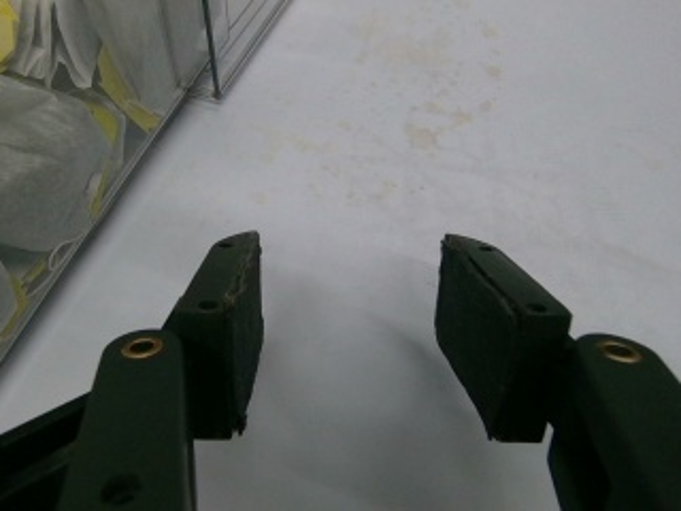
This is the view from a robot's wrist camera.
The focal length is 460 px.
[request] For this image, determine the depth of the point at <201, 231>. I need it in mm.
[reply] 118 mm.
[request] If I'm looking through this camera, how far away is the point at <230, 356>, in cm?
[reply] Roughly 7.0 cm from the viewpoint.
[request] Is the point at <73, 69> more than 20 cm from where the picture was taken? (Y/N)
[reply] N.
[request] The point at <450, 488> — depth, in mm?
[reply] Roughly 102 mm from the viewpoint.
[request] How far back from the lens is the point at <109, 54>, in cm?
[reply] Approximately 11.2 cm.
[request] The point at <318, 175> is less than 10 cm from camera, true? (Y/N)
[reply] N.
